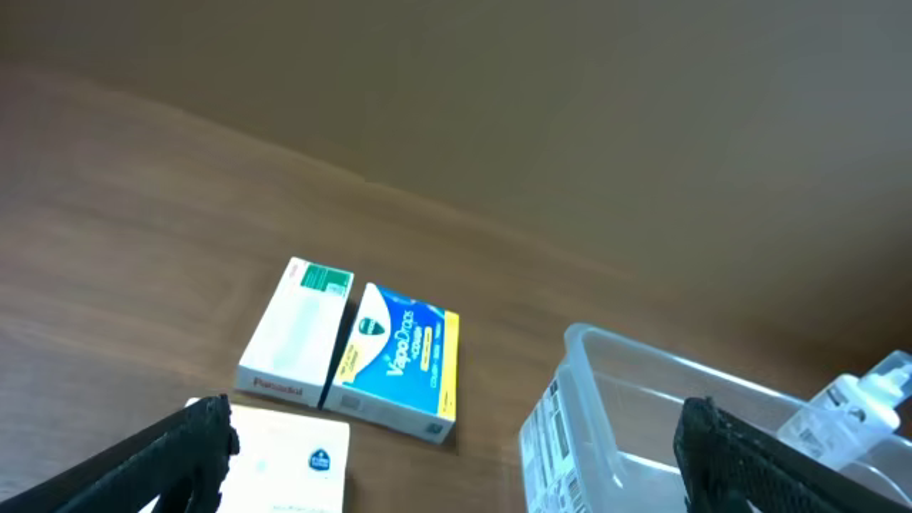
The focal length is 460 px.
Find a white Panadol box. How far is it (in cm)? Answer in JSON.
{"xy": [282, 368], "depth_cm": 27.1}
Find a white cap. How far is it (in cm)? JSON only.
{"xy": [885, 384], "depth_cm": 27.4}
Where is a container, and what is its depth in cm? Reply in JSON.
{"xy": [624, 382], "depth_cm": 31.0}
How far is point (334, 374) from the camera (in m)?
0.30
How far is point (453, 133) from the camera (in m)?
0.58
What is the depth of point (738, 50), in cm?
53.9
